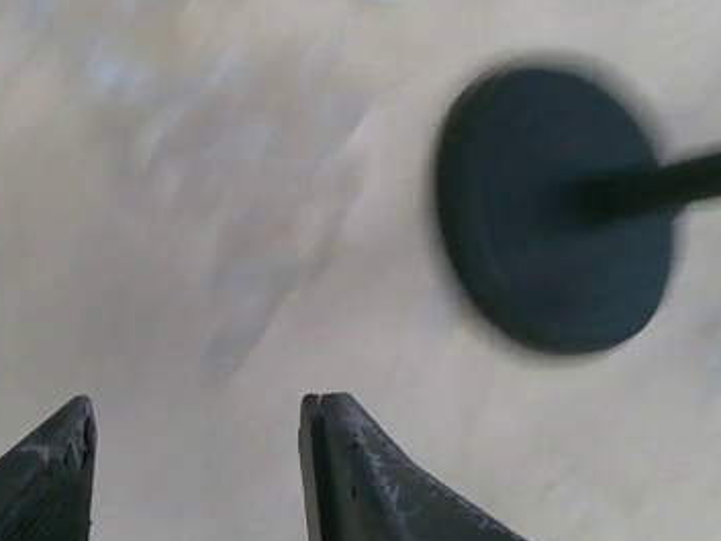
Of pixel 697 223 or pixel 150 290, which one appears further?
pixel 697 223

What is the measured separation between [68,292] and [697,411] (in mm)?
262

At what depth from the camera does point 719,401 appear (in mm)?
382

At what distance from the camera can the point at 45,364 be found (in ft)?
0.762

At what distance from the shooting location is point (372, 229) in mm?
295

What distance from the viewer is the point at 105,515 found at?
0.238m

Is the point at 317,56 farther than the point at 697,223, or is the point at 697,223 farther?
the point at 697,223

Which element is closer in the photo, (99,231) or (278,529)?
(99,231)

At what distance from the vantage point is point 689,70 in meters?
0.393

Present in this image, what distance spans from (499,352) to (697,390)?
0.106 metres

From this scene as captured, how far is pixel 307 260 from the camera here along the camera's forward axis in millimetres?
281

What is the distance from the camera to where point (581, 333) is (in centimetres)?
32.1

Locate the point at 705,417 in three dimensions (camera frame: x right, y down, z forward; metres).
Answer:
(0.139, 0.060, 0.376)

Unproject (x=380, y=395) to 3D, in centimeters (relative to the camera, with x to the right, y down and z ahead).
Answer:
(0.6, 4.1, 29.1)

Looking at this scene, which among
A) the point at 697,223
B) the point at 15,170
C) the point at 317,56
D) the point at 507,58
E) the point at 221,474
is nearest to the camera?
the point at 15,170

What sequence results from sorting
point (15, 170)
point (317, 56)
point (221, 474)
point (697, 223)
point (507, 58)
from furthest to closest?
point (697, 223) → point (507, 58) → point (317, 56) → point (221, 474) → point (15, 170)

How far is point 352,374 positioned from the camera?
0.286 metres

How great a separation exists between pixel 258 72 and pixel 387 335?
96mm

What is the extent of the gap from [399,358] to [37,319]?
12.0 centimetres

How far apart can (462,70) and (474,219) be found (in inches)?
2.34

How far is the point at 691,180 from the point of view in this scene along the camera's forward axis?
0.283 m

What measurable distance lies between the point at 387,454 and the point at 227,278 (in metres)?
0.155

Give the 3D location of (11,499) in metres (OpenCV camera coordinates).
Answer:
(-0.040, 0.026, 0.096)
